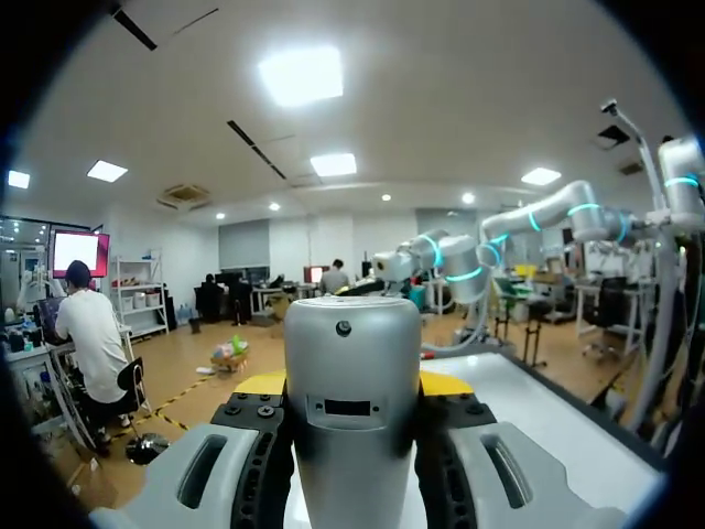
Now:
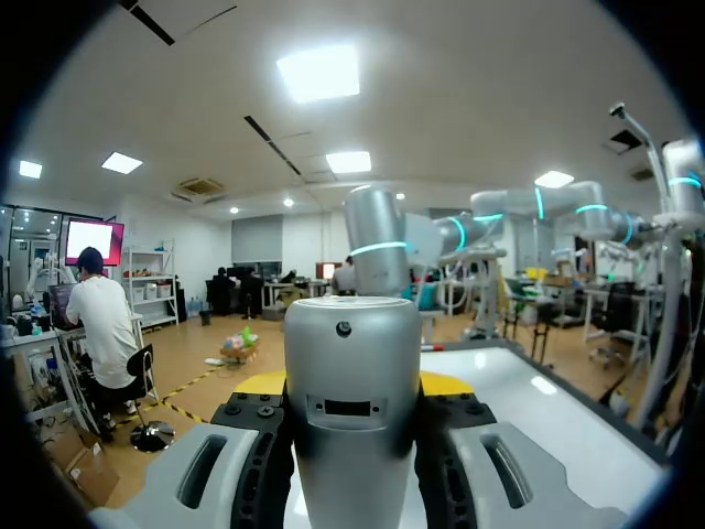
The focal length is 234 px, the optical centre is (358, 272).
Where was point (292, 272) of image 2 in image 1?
[280, 277]
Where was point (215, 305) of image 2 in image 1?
[204, 313]
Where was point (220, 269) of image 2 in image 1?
[208, 276]
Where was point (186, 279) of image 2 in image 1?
[175, 287]
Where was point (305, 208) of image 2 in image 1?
[291, 212]
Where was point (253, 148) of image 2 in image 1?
[238, 153]
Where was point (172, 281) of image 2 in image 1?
[160, 289]
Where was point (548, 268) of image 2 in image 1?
[537, 265]
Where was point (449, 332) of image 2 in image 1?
[440, 333]
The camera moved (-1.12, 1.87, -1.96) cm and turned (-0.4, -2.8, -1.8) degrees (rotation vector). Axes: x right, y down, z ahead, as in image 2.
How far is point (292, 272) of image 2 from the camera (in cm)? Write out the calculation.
In image 1: (280, 277)
Lens distortion: small
Corrected for the turn = (280, 277) rotated by (0.4, 2.8, 1.8) degrees = (292, 273)
Parallax in y = 273 − 272 = 1 px, too small to triangulate
Depth ≈ 513.2 cm
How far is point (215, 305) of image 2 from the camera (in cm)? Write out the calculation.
In image 1: (204, 313)
Lens distortion: too large to triangulate
Depth ≈ 476.3 cm
